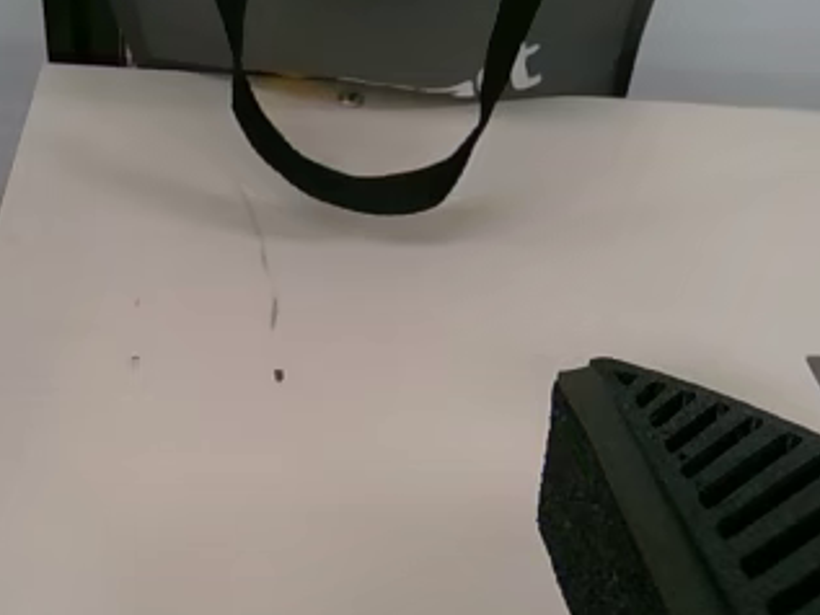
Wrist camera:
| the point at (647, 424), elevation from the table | 226 millimeters |
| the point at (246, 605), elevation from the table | 0 millimeters |
